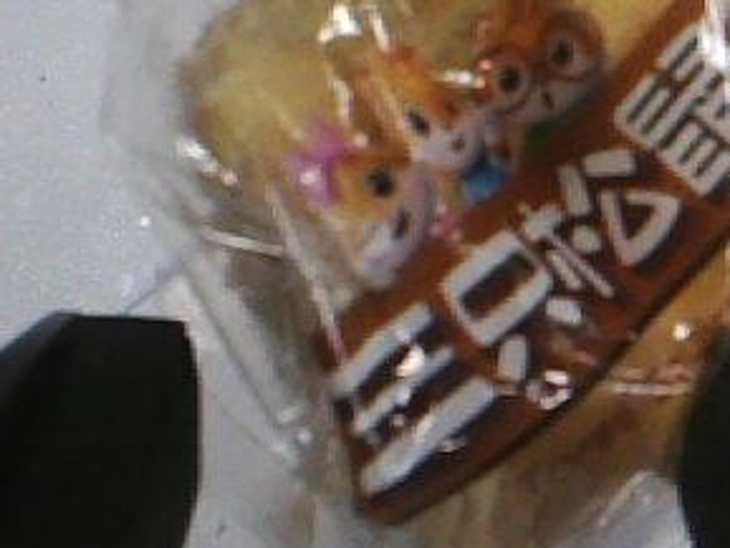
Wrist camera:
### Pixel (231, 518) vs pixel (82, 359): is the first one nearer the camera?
nope

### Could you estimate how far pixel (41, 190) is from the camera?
approximately 32.3 centimetres

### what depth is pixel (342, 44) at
approximately 12.5 centimetres

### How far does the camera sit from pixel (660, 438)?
approximately 12.6 centimetres

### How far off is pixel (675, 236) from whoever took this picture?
approximately 12.1 centimetres

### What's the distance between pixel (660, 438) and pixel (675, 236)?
approximately 2.1 centimetres

